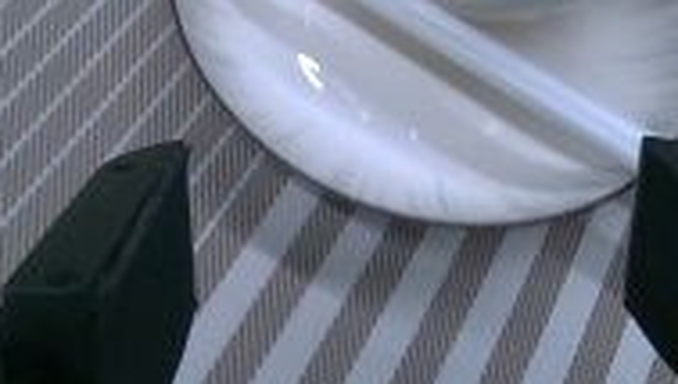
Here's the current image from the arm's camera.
1. how far apart the spot at (428, 331) and the spot at (227, 324)
A: 5.9cm B: 3.6cm C: 9.9cm
A
2. How far away from the viewer does the spot at (260, 163) sit?
A: 16.3cm B: 24.9cm C: 10.7cm
B
3. Estimate depth: the spot at (428, 331).
A: 23.5cm B: 43.2cm
A
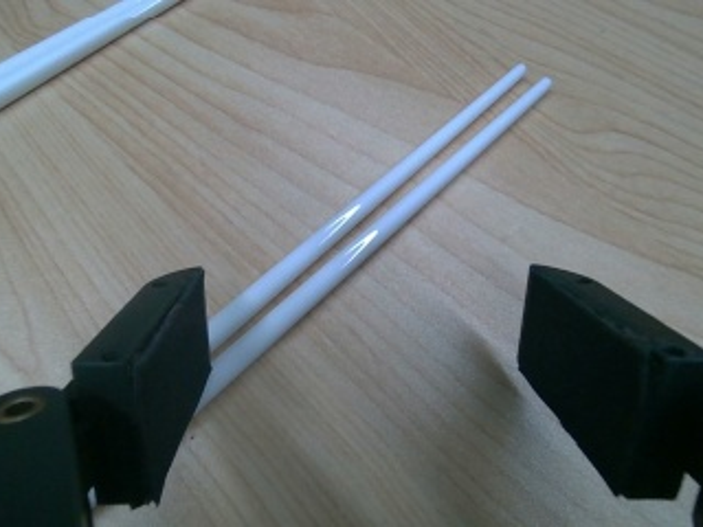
4. how far apart the spot at (512, 126) and the spot at (119, 192)
A: 6.9cm B: 11.3cm
B
5. How far away from the viewer does the spot at (543, 174) sit?
A: 28.6cm B: 13.6cm
B
6. Estimate depth: the spot at (104, 477).
A: 1.2cm B: 6.2cm C: 2.1cm D: 3.6cm
B
